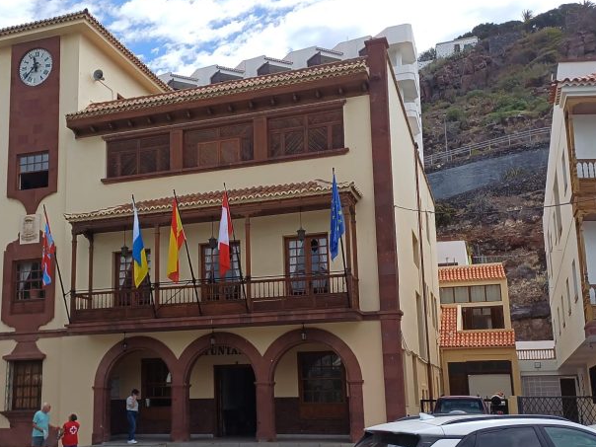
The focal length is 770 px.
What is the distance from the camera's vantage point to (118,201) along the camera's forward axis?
1015 inches

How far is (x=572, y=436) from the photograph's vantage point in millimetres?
7702

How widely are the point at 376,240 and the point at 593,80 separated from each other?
7596 mm

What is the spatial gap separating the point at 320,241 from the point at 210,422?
22.4 ft

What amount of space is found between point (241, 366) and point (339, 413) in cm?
370

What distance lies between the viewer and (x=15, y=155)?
27.2 metres

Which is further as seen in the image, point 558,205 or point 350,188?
point 558,205

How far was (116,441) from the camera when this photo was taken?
2407 centimetres

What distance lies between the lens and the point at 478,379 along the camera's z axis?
3682 centimetres

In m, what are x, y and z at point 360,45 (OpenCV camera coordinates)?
(5.43, -15.60, 69.41)

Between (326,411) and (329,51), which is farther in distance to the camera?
(329,51)

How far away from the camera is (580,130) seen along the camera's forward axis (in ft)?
79.2

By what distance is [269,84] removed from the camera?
24.5 meters

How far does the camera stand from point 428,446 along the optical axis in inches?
285

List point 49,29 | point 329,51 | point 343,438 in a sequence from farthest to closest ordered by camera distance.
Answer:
point 329,51, point 49,29, point 343,438

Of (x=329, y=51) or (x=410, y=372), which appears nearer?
(x=410, y=372)

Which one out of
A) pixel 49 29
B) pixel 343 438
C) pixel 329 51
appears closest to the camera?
pixel 343 438

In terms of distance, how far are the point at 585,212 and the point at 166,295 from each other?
1264 cm

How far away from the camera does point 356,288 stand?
73.4 feet

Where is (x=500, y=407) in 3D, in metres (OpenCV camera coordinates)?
(6.78, 6.17, 26.42)

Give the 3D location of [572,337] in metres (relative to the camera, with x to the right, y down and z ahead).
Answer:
(9.07, 3.81, 26.38)

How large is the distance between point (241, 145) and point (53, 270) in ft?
24.7

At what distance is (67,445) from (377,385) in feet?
28.6
